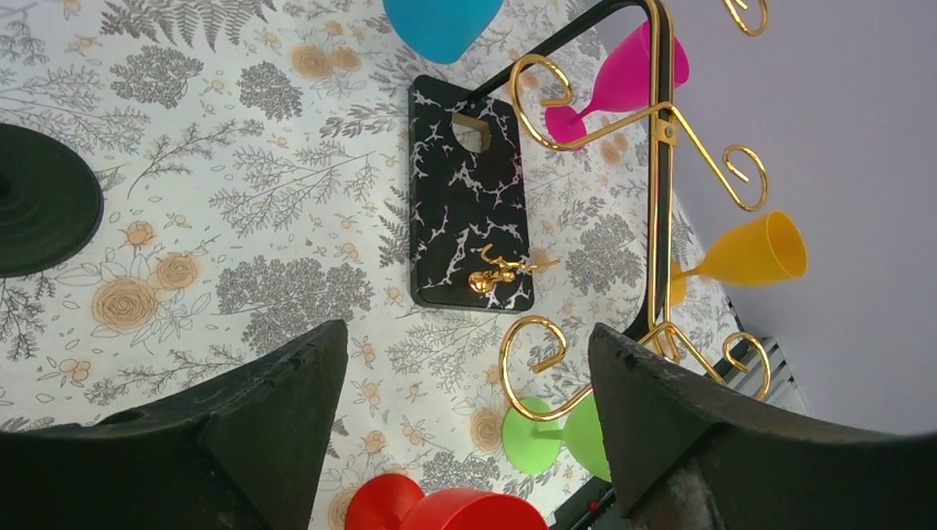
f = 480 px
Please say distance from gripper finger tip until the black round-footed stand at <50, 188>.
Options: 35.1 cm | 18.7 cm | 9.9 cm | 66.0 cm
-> 35.1 cm
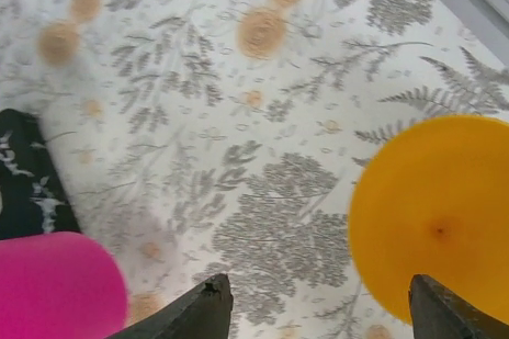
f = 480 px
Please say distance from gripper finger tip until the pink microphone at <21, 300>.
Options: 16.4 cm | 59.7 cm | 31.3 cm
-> 16.4 cm
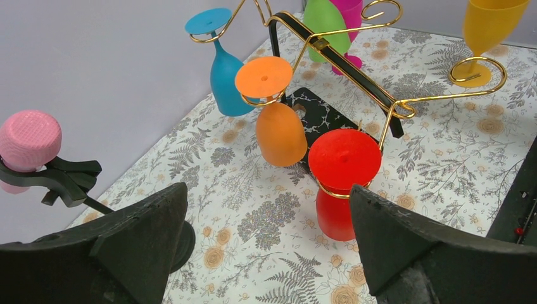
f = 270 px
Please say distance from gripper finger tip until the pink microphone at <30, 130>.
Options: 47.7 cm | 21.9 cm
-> 21.9 cm
